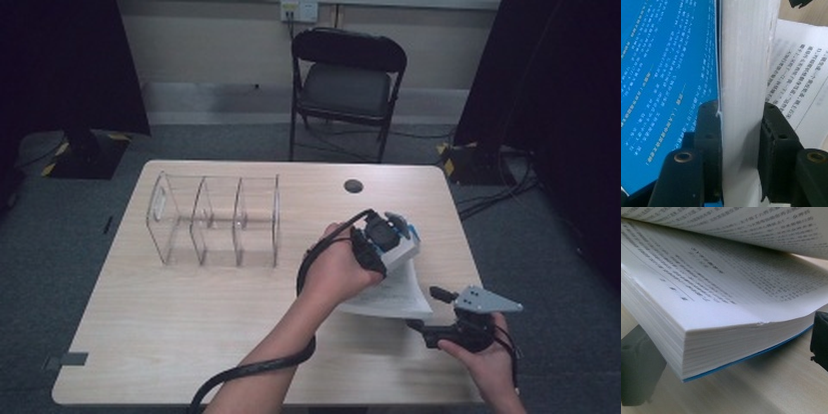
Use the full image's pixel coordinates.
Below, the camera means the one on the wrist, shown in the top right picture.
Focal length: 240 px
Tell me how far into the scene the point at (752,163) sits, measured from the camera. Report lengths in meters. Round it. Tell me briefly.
From the viewpoint of this photo, the point at (752,163) is 0.09 m away.
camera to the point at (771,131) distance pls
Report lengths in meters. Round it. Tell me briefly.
The camera is separated from the point at (771,131) by 0.08 m.
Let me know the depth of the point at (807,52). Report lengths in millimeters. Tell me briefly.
The camera is separated from the point at (807,52) by 171 mm.
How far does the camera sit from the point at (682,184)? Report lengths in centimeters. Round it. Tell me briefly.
Seen from the camera, the point at (682,184) lies at a depth of 6 cm.
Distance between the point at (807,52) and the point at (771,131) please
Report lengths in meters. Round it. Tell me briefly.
Measured in 3D, the distance from the point at (807,52) to the point at (771,131) is 0.11 m.
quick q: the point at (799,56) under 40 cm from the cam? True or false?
True
